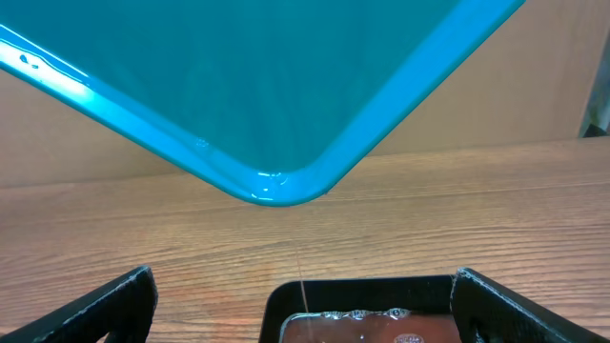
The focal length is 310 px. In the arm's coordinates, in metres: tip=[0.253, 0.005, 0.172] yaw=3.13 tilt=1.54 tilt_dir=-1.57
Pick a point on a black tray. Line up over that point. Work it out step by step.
Black tray: at (276, 295)
Spot straight below the gripper: below the picture
Gap right in the picture ≈ -0.040 m
Gap up in the picture ≈ 0.126 m
Picture right, in the arm's axes = (cos(yaw), sin(yaw)) = (cos(3.13), sin(3.13)) = (-1.000, 0.012)
Picture up, in the arm's axes = (-sin(yaw), cos(yaw)) = (-0.012, -1.000)
Move = gap right × picture right + gap up × picture up = -0.040 × (-1.000, 0.012) + 0.126 × (-0.012, -1.000) = (0.038, -0.126) m
Goal = tip + move = (0.253, 0.005) + (0.038, -0.126) = (0.291, -0.121) m
Distance to move = √(0.038² + (-0.126)²) = 0.132 m
Lined up before the move (within 0.02 m)? 0.132 ≥ 0.02, so no
